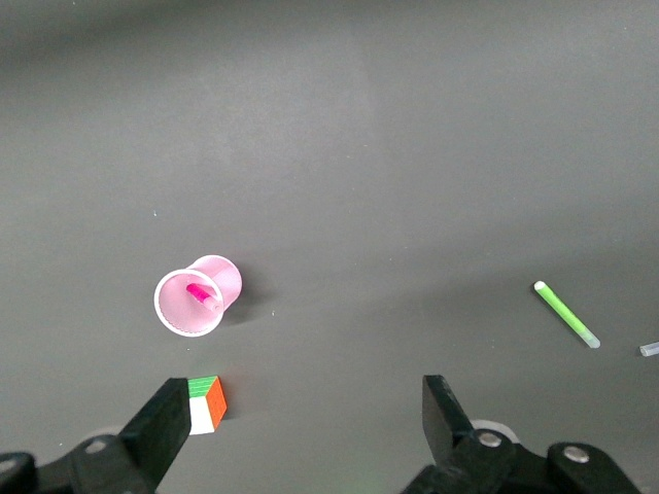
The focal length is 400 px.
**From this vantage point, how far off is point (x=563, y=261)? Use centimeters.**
55.8cm.

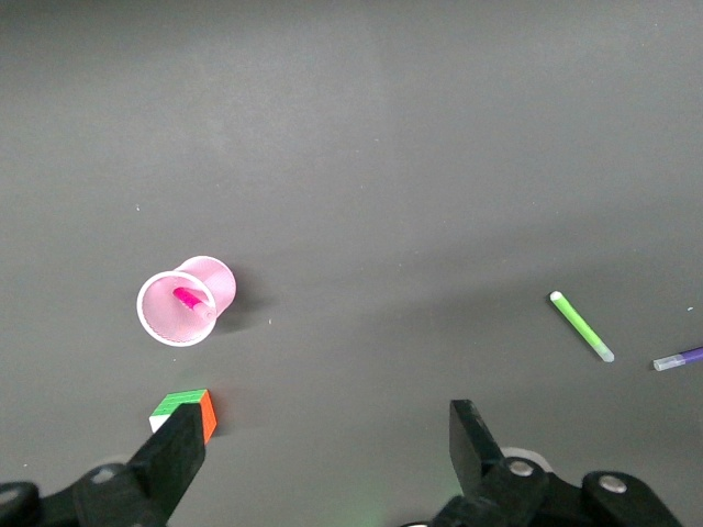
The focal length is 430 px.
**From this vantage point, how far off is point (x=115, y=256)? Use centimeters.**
56.3cm.

